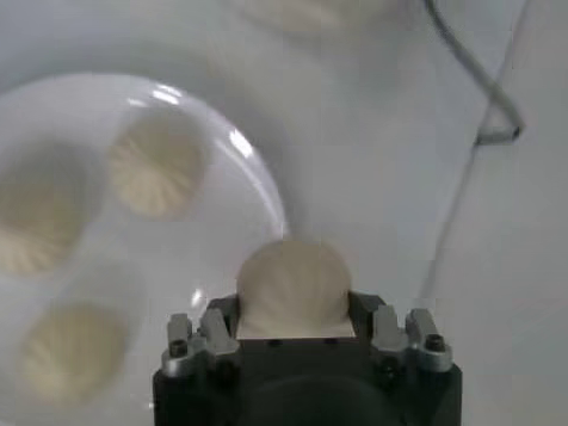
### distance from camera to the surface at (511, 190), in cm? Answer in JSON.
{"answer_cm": 53.7}

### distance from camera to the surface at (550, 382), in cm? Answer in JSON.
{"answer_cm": 58.6}

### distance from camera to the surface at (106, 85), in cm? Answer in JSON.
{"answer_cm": 33.7}

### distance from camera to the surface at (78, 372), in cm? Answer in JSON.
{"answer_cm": 33.3}

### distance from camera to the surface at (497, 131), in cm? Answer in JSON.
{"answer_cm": 52.0}

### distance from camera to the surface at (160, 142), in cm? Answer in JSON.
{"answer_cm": 34.8}

